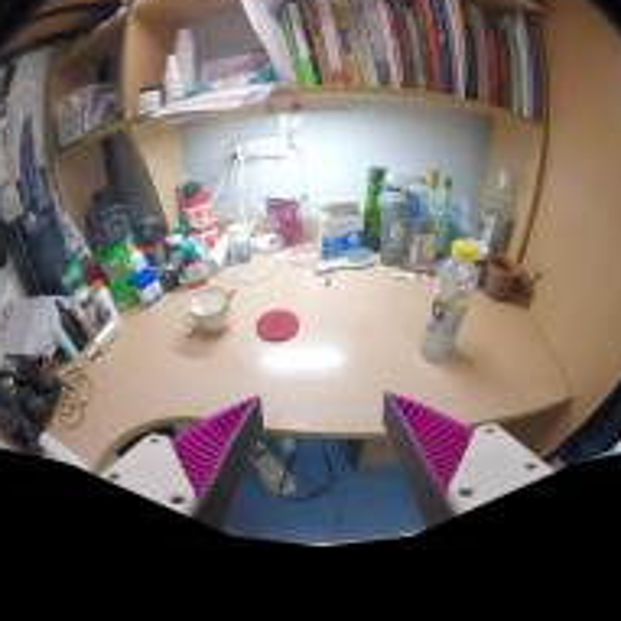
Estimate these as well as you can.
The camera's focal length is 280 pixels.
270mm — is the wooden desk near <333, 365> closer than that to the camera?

no

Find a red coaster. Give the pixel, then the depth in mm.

<277, 326>, 601mm

